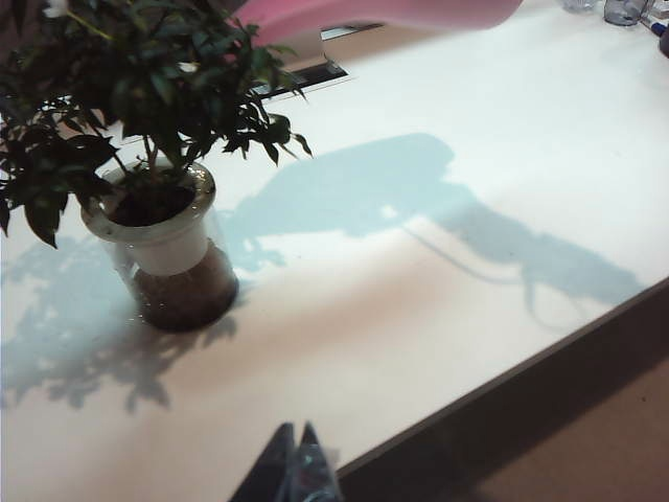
Operator: To get my fingers lined up with the potted plant, which way and how far do I move sideways in centimeters? Digits only. Count right as positive.
Robot: -11.4
Operator: how far is the potted plant off the gripper line vertically in the hand cam
Give it in centimeters. Digits only. Use signs: + is down.
Robot: -2.8
Operator: The potted plant — how far ahead of the fingertips along the approach axis in centimeters? Digits only.
Robot: 27.7
